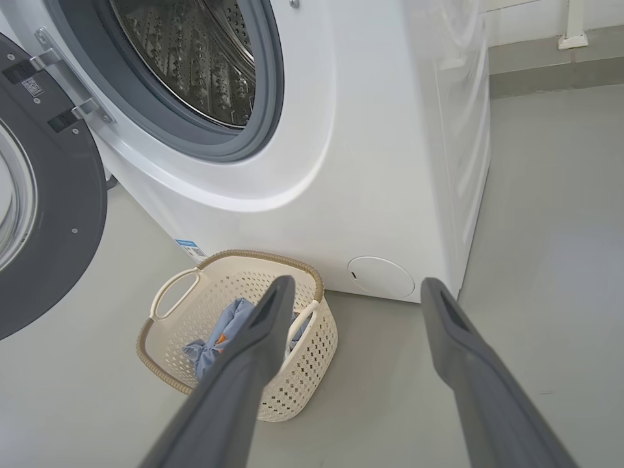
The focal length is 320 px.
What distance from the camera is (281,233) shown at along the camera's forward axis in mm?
517

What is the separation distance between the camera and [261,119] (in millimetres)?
381

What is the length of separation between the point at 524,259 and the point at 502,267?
0.038 metres

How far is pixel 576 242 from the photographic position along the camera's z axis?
0.471 meters

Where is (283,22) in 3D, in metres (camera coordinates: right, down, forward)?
(-0.024, -0.187, 0.287)

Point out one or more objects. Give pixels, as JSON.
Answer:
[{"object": "ribbed steel drum", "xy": [192, 58]}]

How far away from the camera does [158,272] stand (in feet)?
2.963

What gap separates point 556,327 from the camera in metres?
0.399

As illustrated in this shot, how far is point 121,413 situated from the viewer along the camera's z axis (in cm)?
60.3

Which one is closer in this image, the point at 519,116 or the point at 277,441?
the point at 277,441

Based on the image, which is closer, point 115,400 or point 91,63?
point 91,63

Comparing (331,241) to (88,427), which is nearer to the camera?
(331,241)

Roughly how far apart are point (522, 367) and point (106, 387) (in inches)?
28.87

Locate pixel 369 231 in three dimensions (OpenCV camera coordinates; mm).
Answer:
(76, -3, 416)

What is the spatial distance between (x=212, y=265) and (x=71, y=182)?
24.3 cm

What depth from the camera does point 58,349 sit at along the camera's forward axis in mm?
822

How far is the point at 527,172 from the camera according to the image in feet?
2.053

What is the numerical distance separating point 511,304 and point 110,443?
68.4 cm
